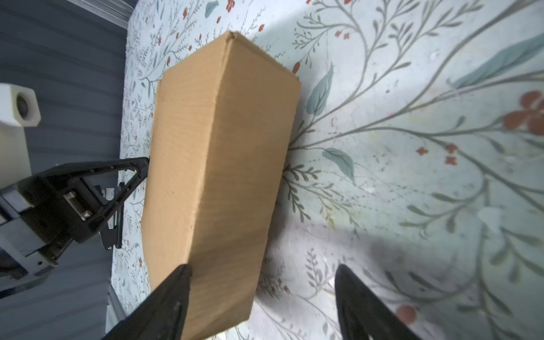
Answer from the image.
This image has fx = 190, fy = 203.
**For a student exercise: find the displacement, in the gripper frame, from the fingertips to the cardboard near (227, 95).
A: 1 centimetre left, then 7 centimetres down, then 3 centimetres forward B: 1 centimetre left, then 7 centimetres up, then 3 centimetres forward**
B

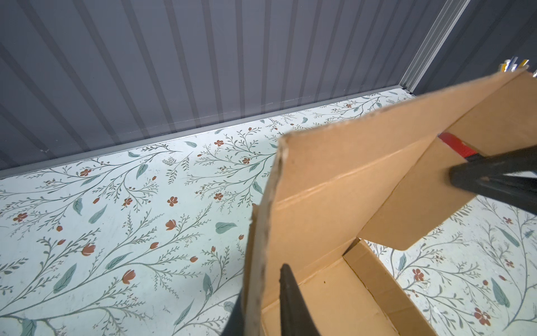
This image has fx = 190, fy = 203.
**For a student exercise: find the displacement, in the gripper frame, from the fingertips to the box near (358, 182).
A: 6 centimetres right, then 3 centimetres down, then 4 centimetres forward B: 6 centimetres left, then 3 centimetres down, then 4 centimetres forward C: 6 centimetres left, then 3 centimetres up, then 4 centimetres forward D: 6 centimetres right, then 3 centimetres up, then 4 centimetres forward**
D

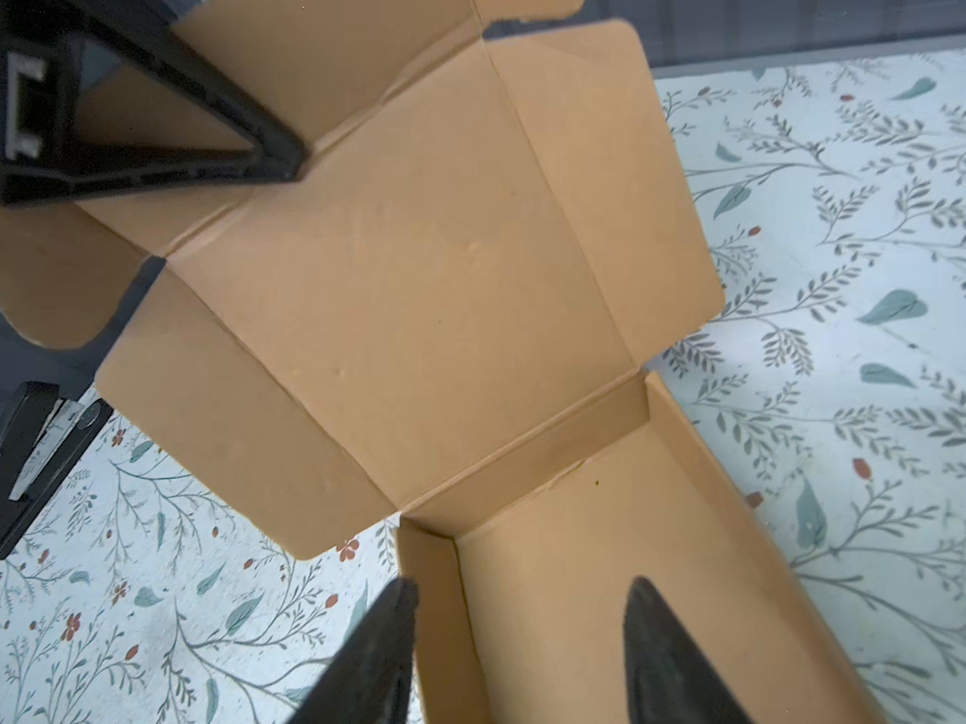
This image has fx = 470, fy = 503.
**For a student exercise: find the displacement, in the gripper frame, from the fingertips to the box near (398, 326).
A: 5 centimetres left, then 0 centimetres up, then 12 centimetres forward B: 5 centimetres right, then 0 centimetres up, then 12 centimetres forward**
A

